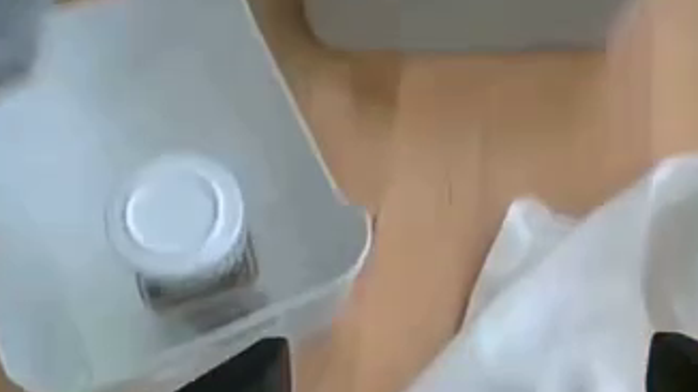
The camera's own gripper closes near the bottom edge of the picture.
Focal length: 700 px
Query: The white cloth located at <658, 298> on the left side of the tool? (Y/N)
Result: N.
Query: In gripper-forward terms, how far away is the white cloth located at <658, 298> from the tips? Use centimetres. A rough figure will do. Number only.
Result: 20
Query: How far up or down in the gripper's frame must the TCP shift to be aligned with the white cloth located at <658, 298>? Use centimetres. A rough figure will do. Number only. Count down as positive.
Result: 8
